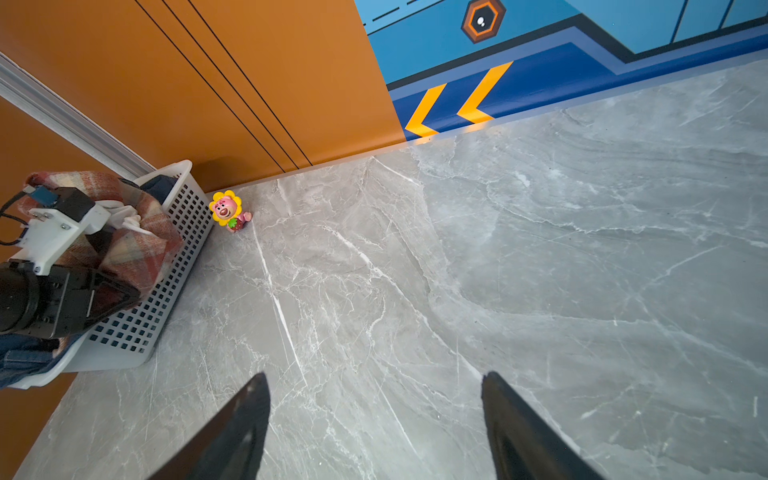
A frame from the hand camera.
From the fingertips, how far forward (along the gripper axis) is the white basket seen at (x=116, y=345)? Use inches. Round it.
8 inches.

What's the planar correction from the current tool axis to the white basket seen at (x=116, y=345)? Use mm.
346 millimetres left / 205 millimetres down.

